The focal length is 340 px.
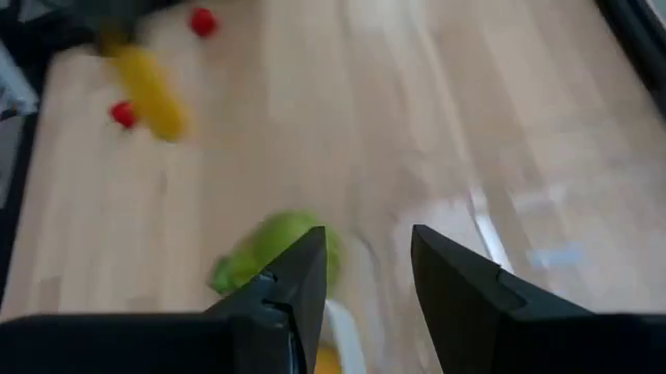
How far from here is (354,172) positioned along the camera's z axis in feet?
1.111

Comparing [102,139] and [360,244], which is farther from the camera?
[102,139]

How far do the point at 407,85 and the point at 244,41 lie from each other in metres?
0.239

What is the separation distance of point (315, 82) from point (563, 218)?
28.2cm

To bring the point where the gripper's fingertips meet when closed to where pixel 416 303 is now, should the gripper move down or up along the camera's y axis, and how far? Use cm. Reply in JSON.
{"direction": "down", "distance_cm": 7.9}

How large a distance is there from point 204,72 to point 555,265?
45.1cm

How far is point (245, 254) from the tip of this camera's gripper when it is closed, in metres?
0.210

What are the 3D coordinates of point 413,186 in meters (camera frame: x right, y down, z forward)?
(0.076, 0.000, 0.317)

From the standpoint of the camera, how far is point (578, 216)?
27.0 cm

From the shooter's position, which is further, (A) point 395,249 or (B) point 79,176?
(B) point 79,176

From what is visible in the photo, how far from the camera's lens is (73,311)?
0.372 meters

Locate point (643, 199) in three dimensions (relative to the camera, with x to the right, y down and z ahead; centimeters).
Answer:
(24.3, 1.0, 26.2)

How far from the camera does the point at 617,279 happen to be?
0.249 meters

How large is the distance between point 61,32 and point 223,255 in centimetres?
49.1

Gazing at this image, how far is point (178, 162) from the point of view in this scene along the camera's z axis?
1.338 ft

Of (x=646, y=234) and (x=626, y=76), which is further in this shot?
(x=626, y=76)

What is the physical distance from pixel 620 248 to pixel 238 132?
14.83 inches

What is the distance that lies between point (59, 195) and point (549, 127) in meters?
0.577

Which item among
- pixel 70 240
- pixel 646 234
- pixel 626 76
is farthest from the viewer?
pixel 70 240

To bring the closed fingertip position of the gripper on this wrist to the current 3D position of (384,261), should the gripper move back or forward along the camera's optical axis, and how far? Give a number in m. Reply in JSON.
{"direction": "forward", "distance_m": 0.191}

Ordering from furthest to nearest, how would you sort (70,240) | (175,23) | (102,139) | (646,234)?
(175,23)
(102,139)
(70,240)
(646,234)

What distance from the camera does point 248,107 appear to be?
41.0 centimetres

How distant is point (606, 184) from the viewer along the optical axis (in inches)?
10.75

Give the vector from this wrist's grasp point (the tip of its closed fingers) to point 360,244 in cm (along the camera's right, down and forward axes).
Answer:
(1.5, 3.5, 20.2)

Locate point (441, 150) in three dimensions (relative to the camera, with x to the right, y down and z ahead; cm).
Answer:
(10.4, -3.5, 32.2)

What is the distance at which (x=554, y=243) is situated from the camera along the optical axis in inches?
10.56

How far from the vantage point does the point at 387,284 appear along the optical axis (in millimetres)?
292
